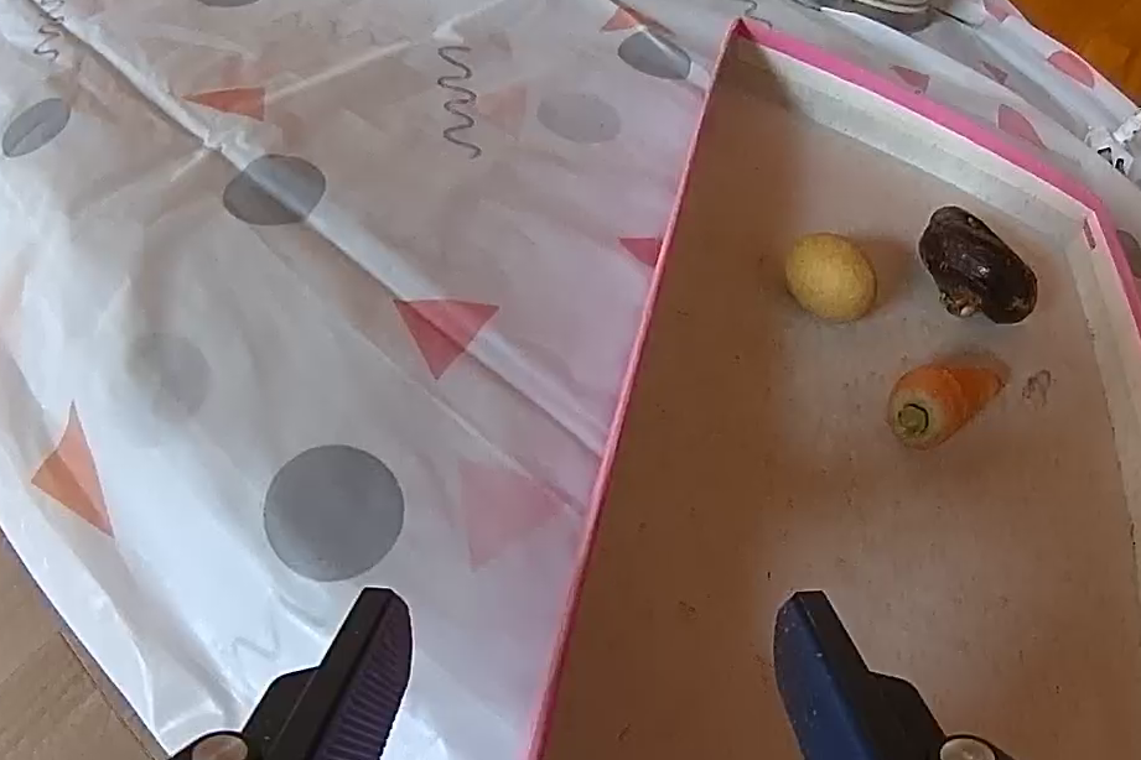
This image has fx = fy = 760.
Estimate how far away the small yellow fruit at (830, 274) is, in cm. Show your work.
Real span ≈ 2.5 cm
Opposite edges: (830, 233), (830, 321)
Span in pixels = 321 - 233 = 88 px
Depth = focal length * real span / span in pixels = 760 * 2.5 / 88 = 21.6 cm
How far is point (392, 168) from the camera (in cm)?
21.6
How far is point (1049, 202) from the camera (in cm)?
28.4
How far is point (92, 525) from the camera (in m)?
0.158
